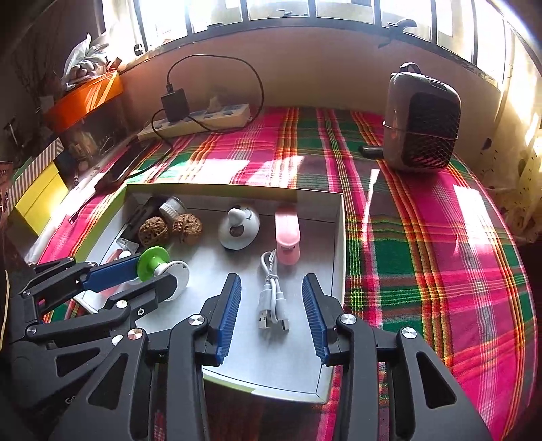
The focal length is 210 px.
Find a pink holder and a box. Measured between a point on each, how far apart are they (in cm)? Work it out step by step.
Pink holder: at (287, 222), depth ~ 15.8 cm
Box: at (275, 363), depth ~ 11.5 cm
Offset across the image ~ 9.3 cm
Depth offset = 15.8 - 11.5 = 4.3 cm
Straight-line distance = sqrt(offset across the image**2 + depth offset**2) = sqrt(9.3**2 + 4.3**2) = 10.2 cm
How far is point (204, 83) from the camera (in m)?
0.393
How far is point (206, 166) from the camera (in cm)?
27.0
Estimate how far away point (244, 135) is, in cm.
32.5
